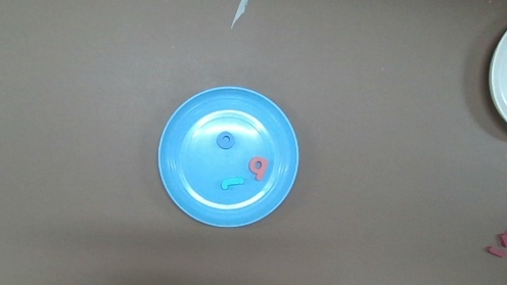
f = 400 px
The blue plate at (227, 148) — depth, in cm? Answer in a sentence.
The camera is 57.6 cm from the blue plate at (227, 148).
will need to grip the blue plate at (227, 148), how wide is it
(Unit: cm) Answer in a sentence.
I'd put it at 19.7 cm.
